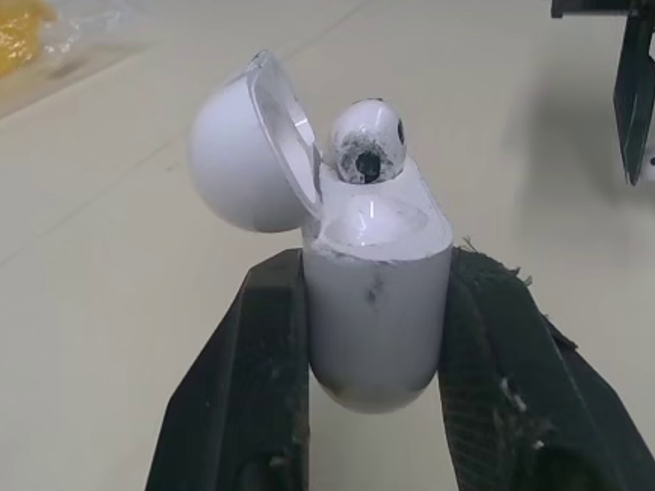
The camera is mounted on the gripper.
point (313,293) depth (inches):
3
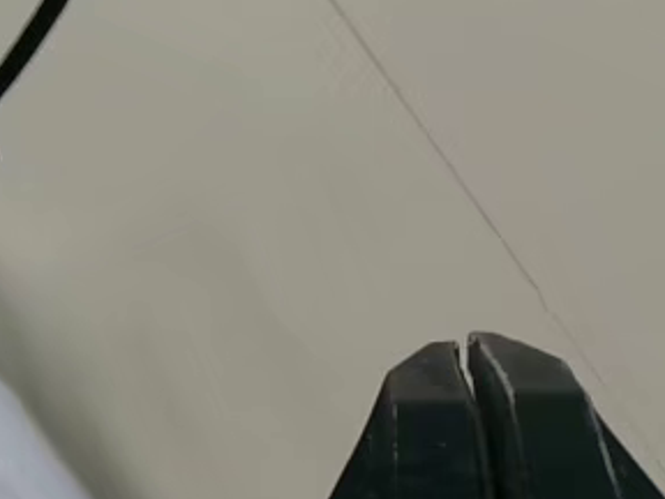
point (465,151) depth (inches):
15
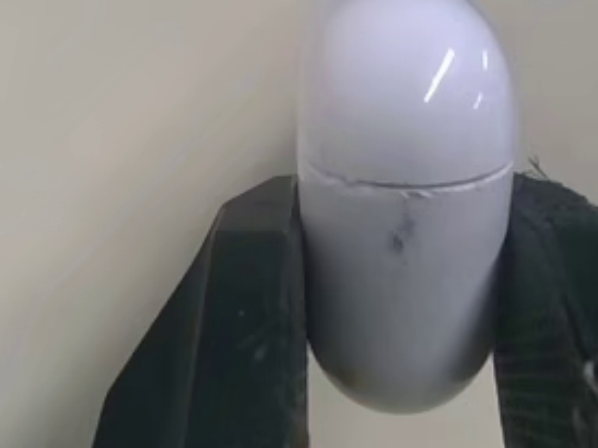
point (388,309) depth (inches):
3
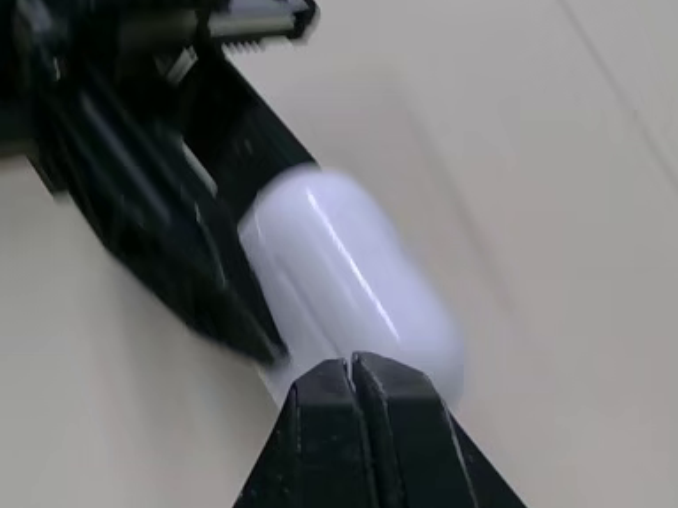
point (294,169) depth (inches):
6
